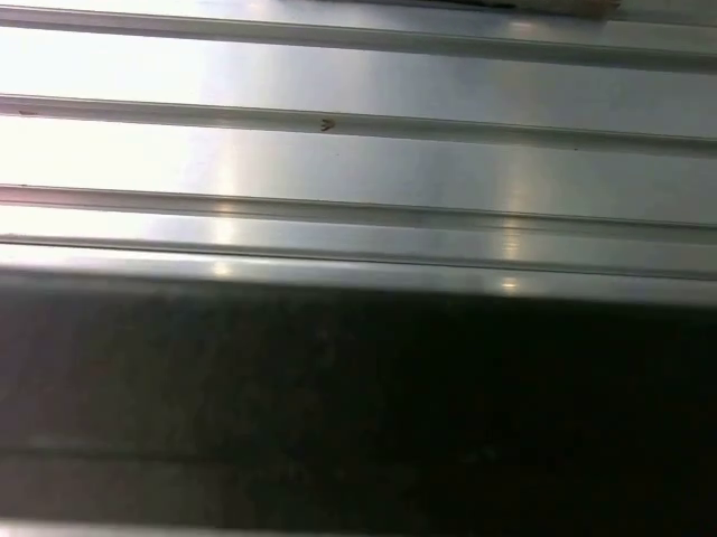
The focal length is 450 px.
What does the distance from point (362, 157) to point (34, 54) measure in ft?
0.50

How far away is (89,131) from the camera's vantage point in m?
0.20

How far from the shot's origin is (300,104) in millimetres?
198

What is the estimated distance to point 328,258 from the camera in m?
0.19

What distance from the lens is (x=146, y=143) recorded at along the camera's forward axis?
0.20m

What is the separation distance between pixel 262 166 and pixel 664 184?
183 millimetres

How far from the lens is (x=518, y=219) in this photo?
0.20m

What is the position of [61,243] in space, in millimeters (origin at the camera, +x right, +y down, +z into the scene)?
(-128, -13, 192)

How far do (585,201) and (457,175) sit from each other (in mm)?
60

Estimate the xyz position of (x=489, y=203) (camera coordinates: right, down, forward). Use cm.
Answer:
(6.0, -3.2, 19.9)

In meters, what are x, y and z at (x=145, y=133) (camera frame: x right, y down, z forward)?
(-0.093, -0.062, 0.196)

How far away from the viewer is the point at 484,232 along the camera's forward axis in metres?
0.20

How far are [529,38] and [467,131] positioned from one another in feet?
0.17

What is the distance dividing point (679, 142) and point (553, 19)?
0.263ft

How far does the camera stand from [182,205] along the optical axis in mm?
196

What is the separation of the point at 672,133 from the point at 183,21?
0.23 meters

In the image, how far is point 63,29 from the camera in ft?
0.64

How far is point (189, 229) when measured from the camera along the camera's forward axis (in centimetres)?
19.5
